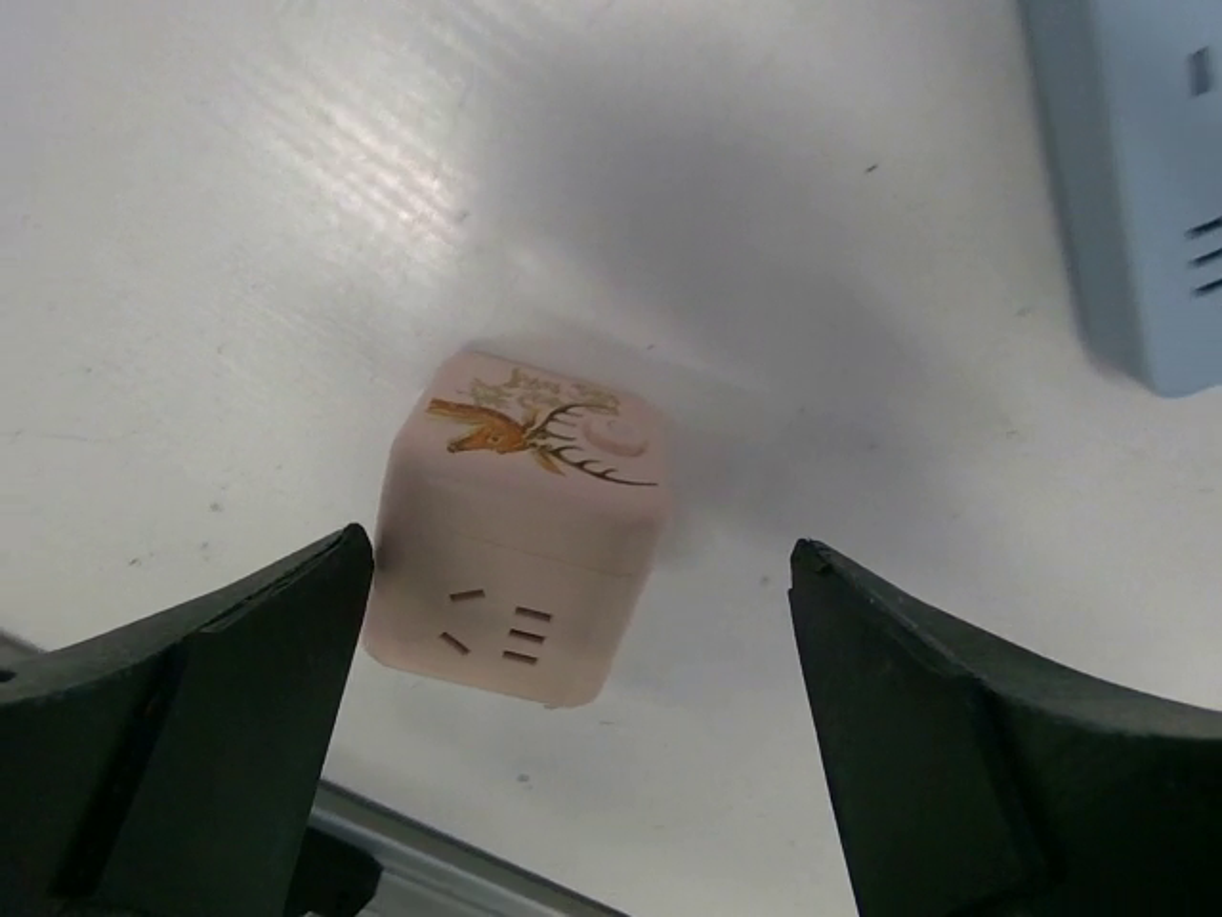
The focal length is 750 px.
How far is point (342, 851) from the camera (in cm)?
28.4
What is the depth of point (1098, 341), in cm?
17.5
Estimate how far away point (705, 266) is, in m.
0.176
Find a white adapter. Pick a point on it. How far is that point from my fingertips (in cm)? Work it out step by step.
Where the fingertips would meet: at (578, 552), depth ~ 14.9 cm
White adapter: at (524, 514), depth ~ 15.1 cm
Ahead = object depth - fingertip depth = 15.1 - 14.9 = 0.2 cm
Right of the fingertips ~ -1.1 cm
Down from the fingertips ~ -0.7 cm
Total distance = sqrt(ahead**2 + right**2 + down**2) = sqrt(0.2**2 + (-1.1)**2 + (-0.7)**2) = 1.3 cm
